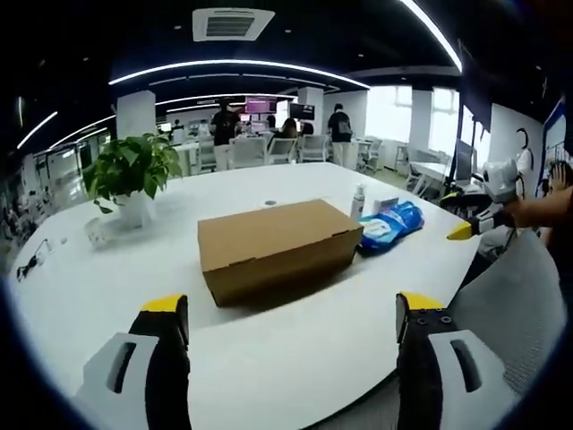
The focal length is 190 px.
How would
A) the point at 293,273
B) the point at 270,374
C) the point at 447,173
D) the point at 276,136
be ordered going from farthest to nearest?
the point at 276,136
the point at 447,173
the point at 293,273
the point at 270,374

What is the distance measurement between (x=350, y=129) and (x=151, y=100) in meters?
5.456

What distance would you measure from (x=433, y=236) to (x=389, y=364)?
44.9 cm

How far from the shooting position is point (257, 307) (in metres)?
0.282

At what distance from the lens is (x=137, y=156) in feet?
1.116

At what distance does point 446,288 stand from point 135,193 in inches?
33.12

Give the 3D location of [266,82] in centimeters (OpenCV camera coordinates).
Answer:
(-94.4, -454.6, 539.9)

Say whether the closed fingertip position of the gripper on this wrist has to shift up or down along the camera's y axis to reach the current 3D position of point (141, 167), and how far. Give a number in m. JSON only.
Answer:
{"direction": "up", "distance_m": 0.182}

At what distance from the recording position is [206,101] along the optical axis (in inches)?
210.20

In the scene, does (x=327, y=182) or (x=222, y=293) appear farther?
(x=327, y=182)

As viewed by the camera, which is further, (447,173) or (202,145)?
(202,145)

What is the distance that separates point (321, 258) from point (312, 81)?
21.800 ft

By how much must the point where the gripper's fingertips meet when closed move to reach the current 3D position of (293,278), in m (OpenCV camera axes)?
(0.002, 0.062, 0.195)

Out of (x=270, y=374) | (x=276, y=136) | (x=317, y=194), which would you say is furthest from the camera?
(x=276, y=136)

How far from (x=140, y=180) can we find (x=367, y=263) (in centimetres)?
63.6

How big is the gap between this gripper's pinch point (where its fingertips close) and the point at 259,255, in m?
0.151

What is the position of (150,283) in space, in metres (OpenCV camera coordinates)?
(-0.294, 0.143, 0.289)

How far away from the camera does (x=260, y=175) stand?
3.307ft

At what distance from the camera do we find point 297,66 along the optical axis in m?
3.660

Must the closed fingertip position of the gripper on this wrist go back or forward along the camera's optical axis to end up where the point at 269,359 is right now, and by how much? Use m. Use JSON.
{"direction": "forward", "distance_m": 0.075}

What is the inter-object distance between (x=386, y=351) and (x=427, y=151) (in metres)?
5.185

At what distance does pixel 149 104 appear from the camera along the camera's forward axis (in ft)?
11.423

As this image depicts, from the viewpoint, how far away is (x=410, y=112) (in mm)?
3914

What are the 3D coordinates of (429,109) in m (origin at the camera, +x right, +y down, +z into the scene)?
(3.487, -2.673, 3.375)

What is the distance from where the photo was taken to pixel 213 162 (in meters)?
2.879

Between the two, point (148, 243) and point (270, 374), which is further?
point (148, 243)

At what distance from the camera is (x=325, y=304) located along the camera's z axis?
0.293m
